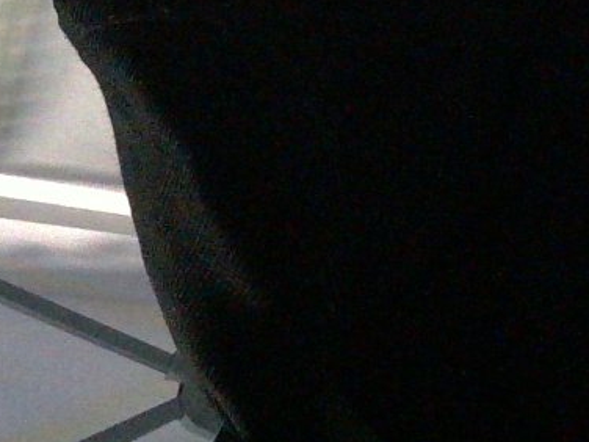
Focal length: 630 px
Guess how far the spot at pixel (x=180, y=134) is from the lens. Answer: approximately 0.077 metres
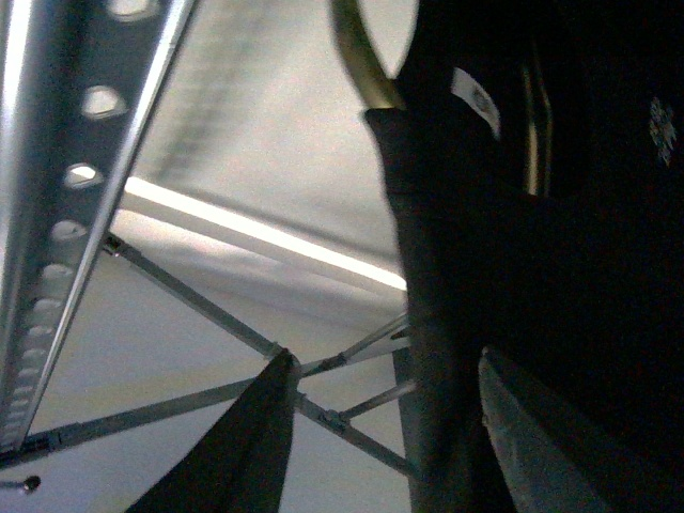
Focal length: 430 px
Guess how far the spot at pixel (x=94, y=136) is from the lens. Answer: approximately 0.207 metres
